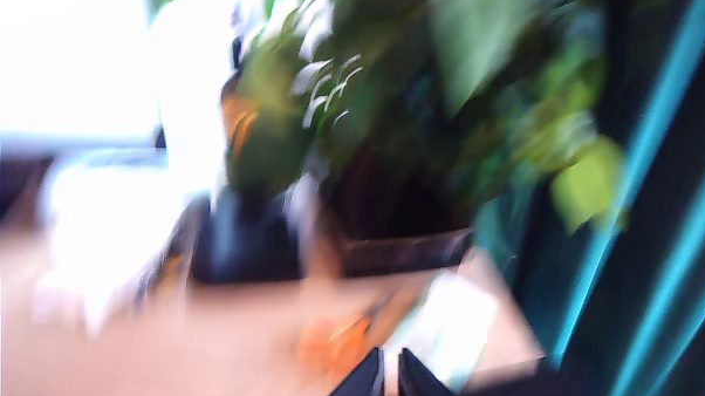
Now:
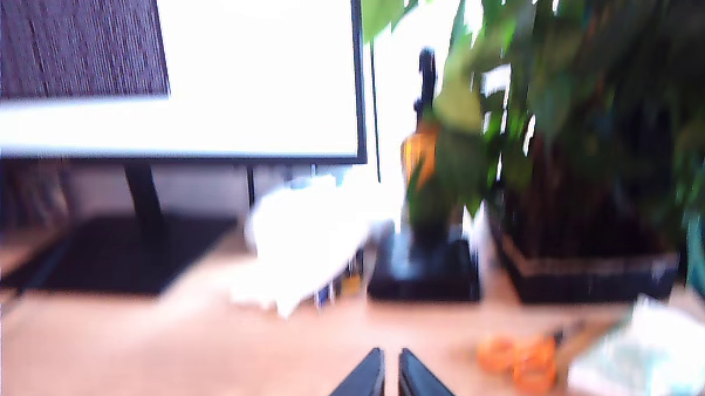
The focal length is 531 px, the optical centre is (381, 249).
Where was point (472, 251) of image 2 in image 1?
[293, 223]
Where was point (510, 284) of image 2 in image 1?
[331, 255]
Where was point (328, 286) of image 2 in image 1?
[144, 277]
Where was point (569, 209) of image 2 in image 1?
[381, 183]
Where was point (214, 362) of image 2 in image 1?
[23, 382]
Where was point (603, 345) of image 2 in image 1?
[405, 327]
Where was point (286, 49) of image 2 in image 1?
[60, 30]
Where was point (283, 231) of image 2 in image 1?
[85, 219]
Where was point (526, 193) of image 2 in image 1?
[341, 171]
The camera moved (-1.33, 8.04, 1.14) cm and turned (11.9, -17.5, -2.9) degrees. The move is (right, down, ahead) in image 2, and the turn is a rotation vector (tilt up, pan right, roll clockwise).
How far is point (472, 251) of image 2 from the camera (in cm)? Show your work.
Match in image 1: (293, 223)
Lens distortion: small
With the camera's turn undone = (293, 223) rotated by (-11.9, 17.5, 2.9) degrees = (456, 334)
Parallax in y = 334 − 251 = 83 px
Pixels from centre = 334 − 249 = 85 px
Depth = (focal length × move down − pixels from centre × move ahead) / parallax = (531 × 8.04 − 85 × 1.14) / 83 = (4269.24 − 96.9) / 83 = 4172.34 / 83 = 50.3 cm
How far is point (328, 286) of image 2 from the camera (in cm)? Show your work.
Match in image 1: (144, 277)
Lens distortion: small
With the camera's turn undone = (144, 277) rotated by (-11.9, 17.5, 2.9) degrees = (313, 377)
Parallax in y = 377 − 286 = 91 px
Pixels from centre = 377 − 249 = 128 px
Depth = (focal length × move down − pixels from centre × move ahead) / parallax = (531 × 8.04 − 128 × 1.14) / 91 = (4269.24 − 145.92) / 91 = 4123.32 / 91 = 45.3 cm
